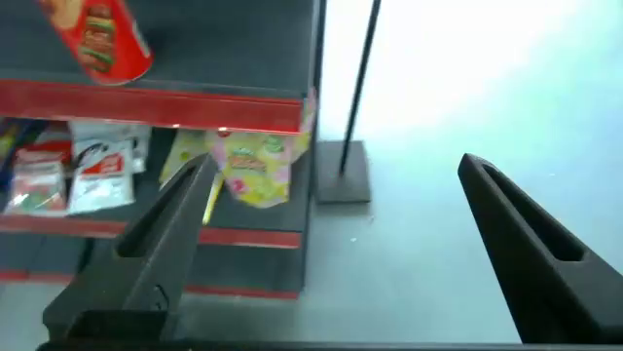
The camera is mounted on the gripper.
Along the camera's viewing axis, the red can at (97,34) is 11 inches out.
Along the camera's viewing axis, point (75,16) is 10 inches out.
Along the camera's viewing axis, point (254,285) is 40 inches out.
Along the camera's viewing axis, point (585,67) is 63 inches out.
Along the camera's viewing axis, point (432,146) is 54 inches out.
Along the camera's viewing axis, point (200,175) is 4 inches out.
